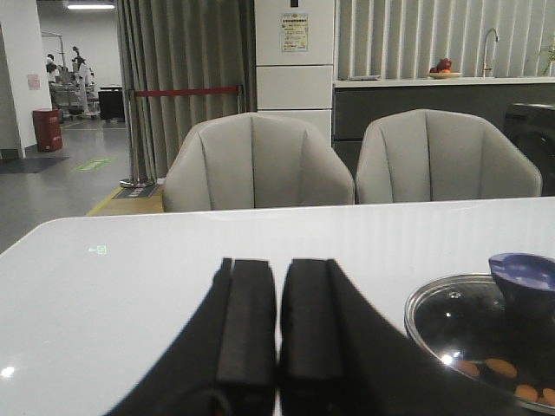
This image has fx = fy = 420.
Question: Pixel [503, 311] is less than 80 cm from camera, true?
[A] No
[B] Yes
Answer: [B]

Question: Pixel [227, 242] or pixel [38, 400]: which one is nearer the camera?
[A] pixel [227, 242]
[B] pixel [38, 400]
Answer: [B]

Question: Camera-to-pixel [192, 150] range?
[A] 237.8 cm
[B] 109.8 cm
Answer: [B]

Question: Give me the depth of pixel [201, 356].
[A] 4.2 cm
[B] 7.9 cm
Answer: [B]

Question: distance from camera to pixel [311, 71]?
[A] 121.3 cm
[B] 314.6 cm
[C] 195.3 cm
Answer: [B]

